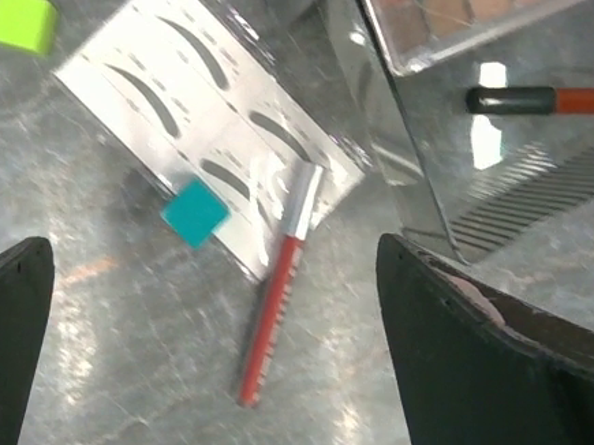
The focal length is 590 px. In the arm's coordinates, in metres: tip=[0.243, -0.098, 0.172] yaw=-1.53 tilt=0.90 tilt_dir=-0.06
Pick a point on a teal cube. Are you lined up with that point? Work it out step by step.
Teal cube: at (194, 213)
Where the gripper would land if lowered straight down: (180, 219)
Gap right in the image ≈ 0.007 m
Gap up in the image ≈ 0.004 m
Image right, in the arm's axes = (cos(yaw), sin(yaw)) = (cos(-1.53), sin(-1.53)) = (0.041, -0.999)
Image up, in the arm's axes = (-sin(yaw), cos(yaw)) = (0.999, 0.041)
Move = gap right * image right + gap up * image up = 0.007 * (0.041, -0.999) + 0.004 * (0.999, 0.041) = (0.004, -0.007) m
New position = tip + move = (0.243, -0.098) + (0.004, -0.007) = (0.247, -0.105) m
Distance to move = sqrt(0.004^2 + (-0.007)^2) = 0.008 m
Lined up (within 0.02 m)? 0.008 < 0.02, so yes
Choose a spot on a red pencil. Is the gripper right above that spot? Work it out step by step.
Red pencil: at (272, 320)
Where the gripper would land if lowered straight down: (180, 219)
Gap right in the image ≈ 0.048 m
Gap up in the image ≈ -0.053 m
Image right, in the arm's axes = (cos(yaw), sin(yaw)) = (cos(-1.53), sin(-1.53)) = (0.041, -0.999)
Image up, in the arm's axes = (-sin(yaw), cos(yaw)) = (0.999, 0.041)
Move = gap right * image right + gap up * image up = 0.048 * (0.041, -0.999) + (-0.053) * (0.999, 0.041) = (-0.051, -0.050) m
New position = tip + move = (0.243, -0.098) + (-0.051, -0.050) = (0.192, -0.148) m
Distance to move = sqrt((-0.051)^2 + (-0.050)^2) = 0.071 m
Lined up (within 0.02 m)? 0.071 >= 0.02, so no
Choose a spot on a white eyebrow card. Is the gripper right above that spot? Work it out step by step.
White eyebrow card: at (179, 107)
Where the gripper would land if lowered straight down: (180, 219)
Gap right in the image ≈ 0.001 m
Gap up in the image ≈ 0.058 m
Image right, in the arm's axes = (cos(yaw), sin(yaw)) = (cos(-1.53), sin(-1.53)) = (0.041, -0.999)
Image up, in the arm's axes = (-sin(yaw), cos(yaw)) = (0.999, 0.041)
Move = gap right * image right + gap up * image up = 0.001 * (0.041, -0.999) + 0.058 * (0.999, 0.041) = (0.058, 0.001) m
New position = tip + move = (0.243, -0.098) + (0.058, 0.001) = (0.301, -0.097) m
Distance to move = sqrt(0.058^2 + 0.001^2) = 0.058 m
Lined up (within 0.02 m)? 0.058 >= 0.02, so no
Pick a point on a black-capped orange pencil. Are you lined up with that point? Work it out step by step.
Black-capped orange pencil: at (572, 101)
Where the gripper would land if lowered straight down: (180, 219)
Gap right in the image ≈ 0.174 m
Gap up in the image ≈ 0.053 m
Image right, in the arm's axes = (cos(yaw), sin(yaw)) = (cos(-1.53), sin(-1.53)) = (0.041, -0.999)
Image up, in the arm's axes = (-sin(yaw), cos(yaw)) = (0.999, 0.041)
Move = gap right * image right + gap up * image up = 0.174 * (0.041, -0.999) + 0.053 * (0.999, 0.041) = (0.060, -0.172) m
New position = tip + move = (0.243, -0.098) + (0.060, -0.172) = (0.303, -0.270) m
Distance to move = sqrt(0.060^2 + (-0.172)^2) = 0.182 m
Lined up (within 0.02 m)? 0.182 >= 0.02, so no
